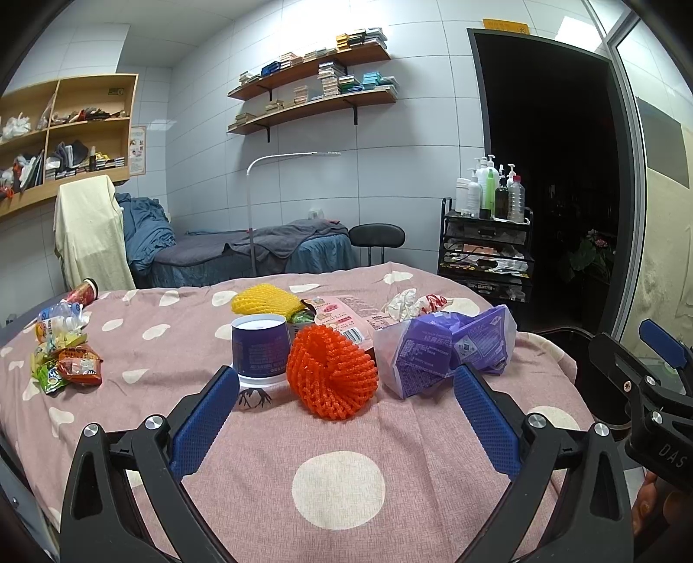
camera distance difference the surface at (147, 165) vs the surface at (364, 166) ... 0.63 m
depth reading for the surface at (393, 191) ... 1.42 m
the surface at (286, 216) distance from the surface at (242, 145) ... 0.74 m
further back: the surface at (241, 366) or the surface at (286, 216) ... the surface at (286, 216)
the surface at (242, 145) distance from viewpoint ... 1.75 m
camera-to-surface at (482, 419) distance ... 0.08 m
